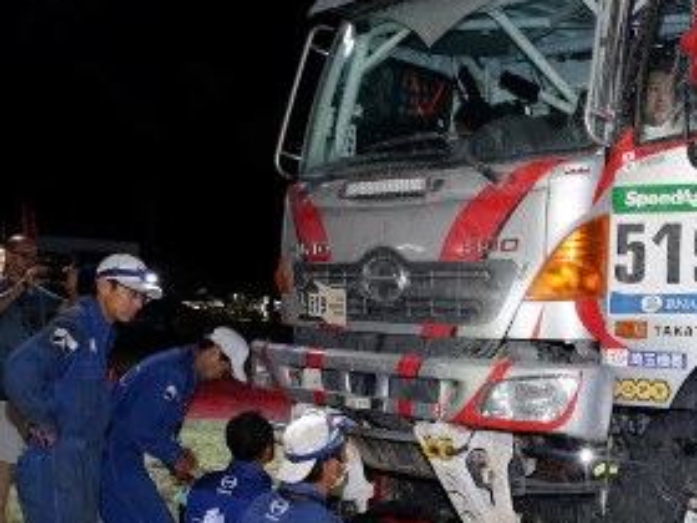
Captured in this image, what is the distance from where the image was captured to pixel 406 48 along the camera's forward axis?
5577 millimetres

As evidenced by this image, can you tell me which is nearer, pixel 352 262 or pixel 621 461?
pixel 621 461

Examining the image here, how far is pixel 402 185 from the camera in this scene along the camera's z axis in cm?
494

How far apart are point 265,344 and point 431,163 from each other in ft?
4.44

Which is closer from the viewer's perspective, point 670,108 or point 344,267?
point 670,108

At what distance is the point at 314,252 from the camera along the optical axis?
545cm

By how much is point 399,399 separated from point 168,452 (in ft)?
3.95

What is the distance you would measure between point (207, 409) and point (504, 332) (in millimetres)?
10093

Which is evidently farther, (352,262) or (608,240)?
(352,262)

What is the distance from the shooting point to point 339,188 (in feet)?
17.5

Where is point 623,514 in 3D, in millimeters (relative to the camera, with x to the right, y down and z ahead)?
(1113, 1026, 4205)

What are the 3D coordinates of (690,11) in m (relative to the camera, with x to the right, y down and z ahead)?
(1.41, -1.04, 4.37)

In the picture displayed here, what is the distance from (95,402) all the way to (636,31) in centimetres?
266

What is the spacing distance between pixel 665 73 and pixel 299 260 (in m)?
2.13

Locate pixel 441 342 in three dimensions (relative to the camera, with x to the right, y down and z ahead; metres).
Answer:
(0.42, 0.36, 4.82)

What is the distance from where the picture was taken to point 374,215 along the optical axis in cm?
509

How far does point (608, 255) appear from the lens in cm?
431

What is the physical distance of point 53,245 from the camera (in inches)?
1137

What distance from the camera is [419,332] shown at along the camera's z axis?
479 cm

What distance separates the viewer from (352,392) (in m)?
4.91

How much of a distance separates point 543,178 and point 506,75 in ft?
2.70
